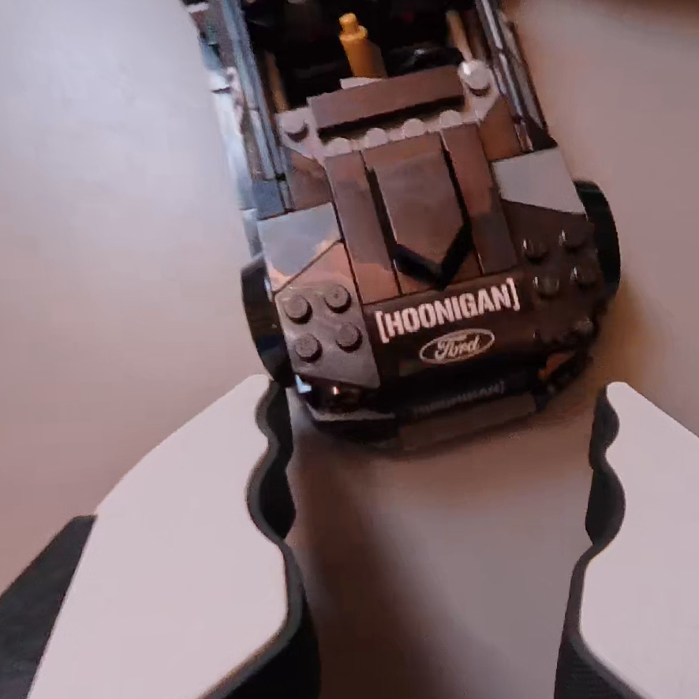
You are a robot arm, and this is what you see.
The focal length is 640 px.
Prompt: Find the distance between point x=492, y=20 and the camera.
[A] 14.6 centimeters [B] 5.9 centimeters [C] 9.3 centimeters
Response: [A] 14.6 centimeters

Prompt: How far back from the lens is point x=328, y=672?
[A] 27.1 centimeters [B] 13.7 centimeters [C] 53.4 centimeters
Response: [B] 13.7 centimeters

Prompt: Is distance camera to point x=517, y=689 smaller than 20 centimeters?
[A] Yes [B] No
Response: [A] Yes

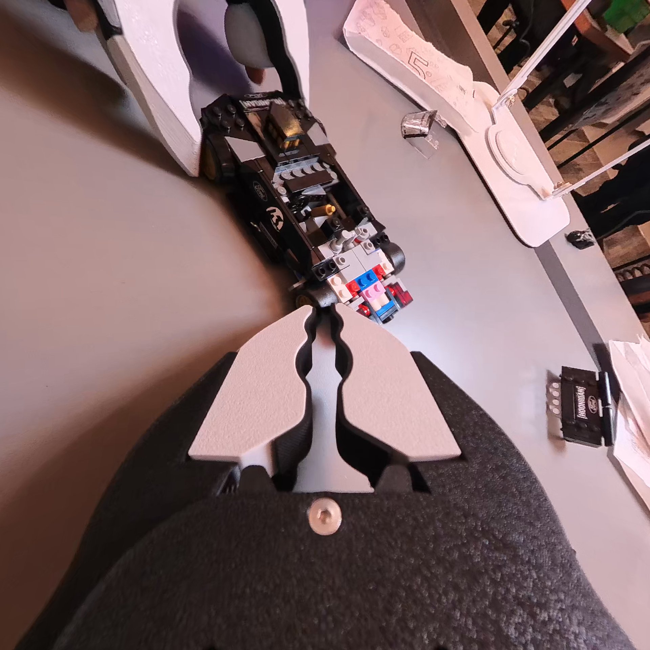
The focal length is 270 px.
Prompt: Find the distance between point x=517, y=316 and the camera.
[A] 17.5 centimeters [B] 26.0 centimeters [C] 38.9 centimeters [D] 58.0 centimeters
Response: [B] 26.0 centimeters

Prompt: How far back from the lens is point x=477, y=114?
[A] 139.1 centimeters [B] 68.3 centimeters [C] 33.6 centimeters
Response: [C] 33.6 centimeters

Prompt: Is distance camera to point x=350, y=327 smaller than 4 centimeters?
[A] No [B] Yes
Response: [A] No

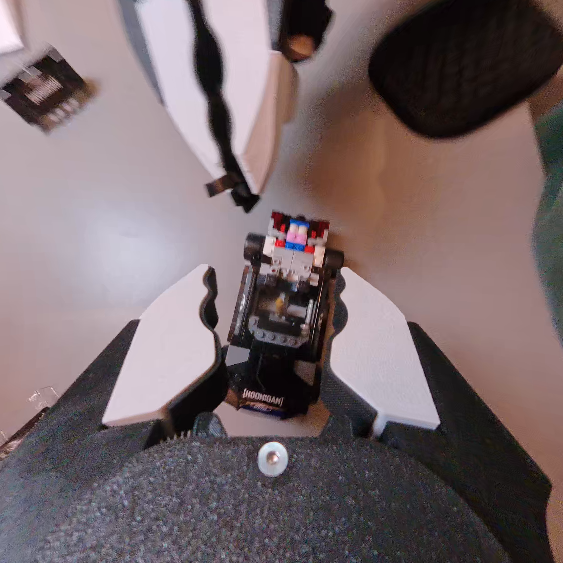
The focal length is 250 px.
Prompt: Find the distance between point x=336, y=25 and the camera.
[A] 2.6 centimeters [B] 12.4 centimeters [C] 5.7 centimeters [D] 27.0 centimeters
Response: [D] 27.0 centimeters

Prompt: How far back from the lens is point x=441, y=386?
[A] 0.7 centimeters [B] 1.5 centimeters [C] 3.2 centimeters [D] 6.8 centimeters
Response: [D] 6.8 centimeters

Prompt: Is distance camera to point x=550, y=109 smaller than 10 centimeters?
[A] No [B] Yes
Response: [A] No

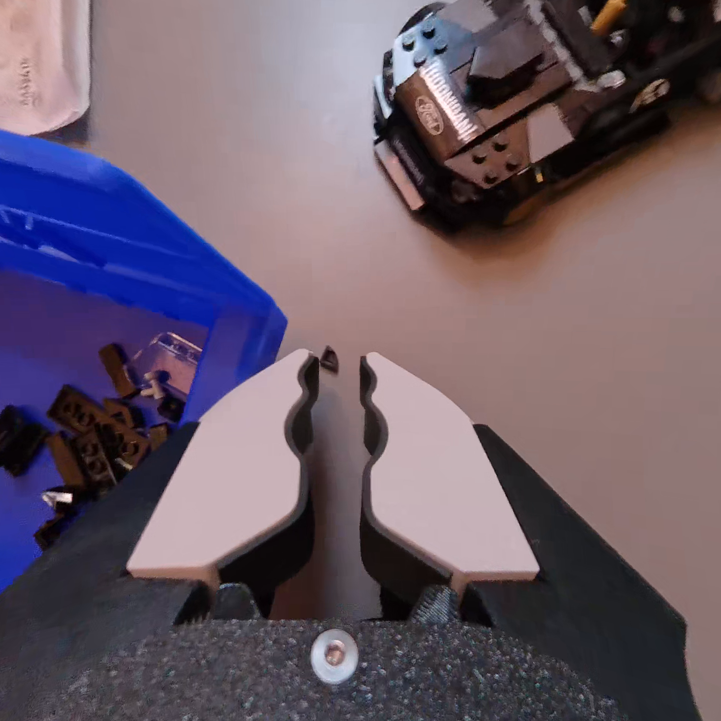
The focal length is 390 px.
Prompt: Find the distance between point x=361, y=339 and the camera.
[A] 11.3 centimeters [B] 16.5 centimeters
Response: [B] 16.5 centimeters

Prompt: How far back from the lens is point x=82, y=272?
[A] 13.8 centimeters [B] 6.6 centimeters
Response: [A] 13.8 centimeters

Prompt: Is distance camera to point x=584, y=659 smaller than 2 centimeters?
[A] Yes [B] No
Response: [B] No

